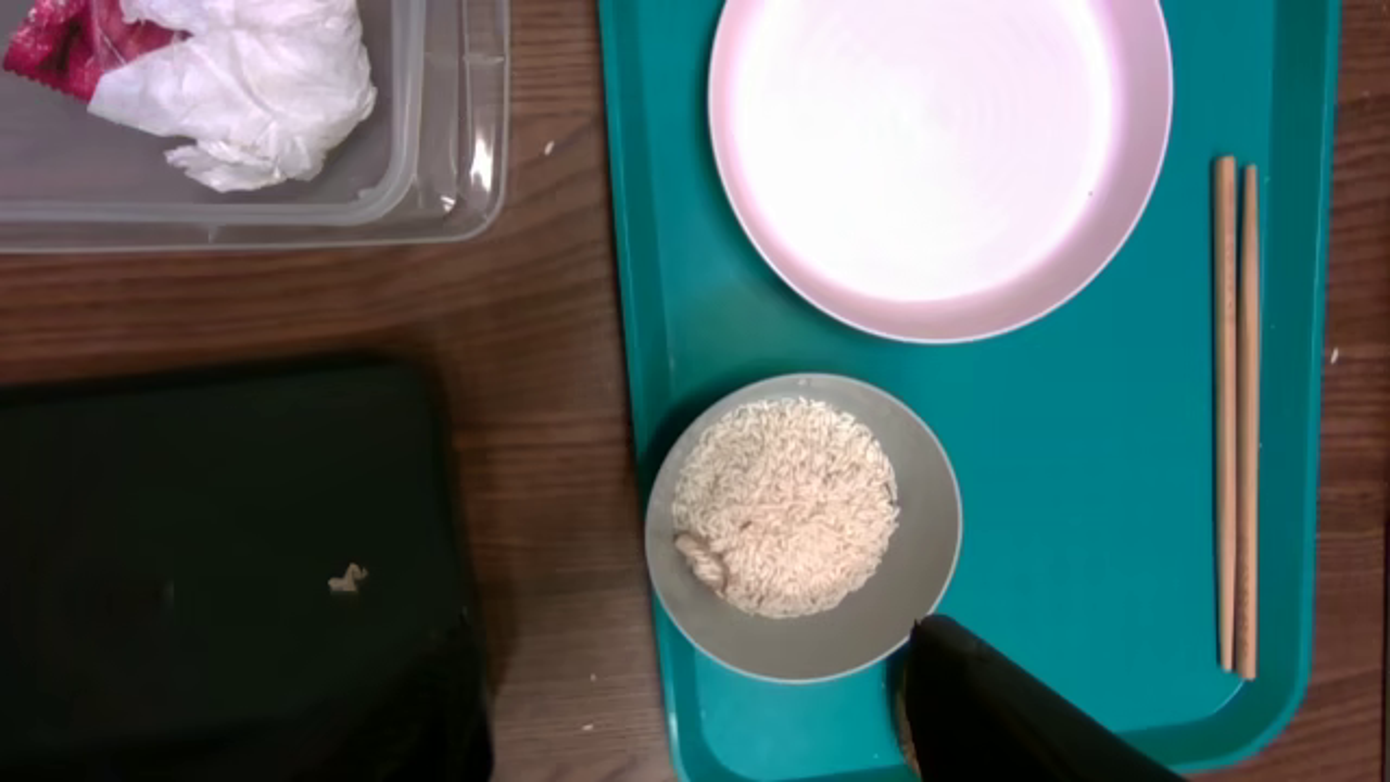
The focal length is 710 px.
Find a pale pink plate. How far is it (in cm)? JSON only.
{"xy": [939, 129], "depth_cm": 29.2}
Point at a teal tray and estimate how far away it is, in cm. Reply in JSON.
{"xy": [1065, 405], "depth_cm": 31.5}
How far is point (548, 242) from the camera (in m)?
0.289
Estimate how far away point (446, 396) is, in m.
0.293
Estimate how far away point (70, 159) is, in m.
0.267
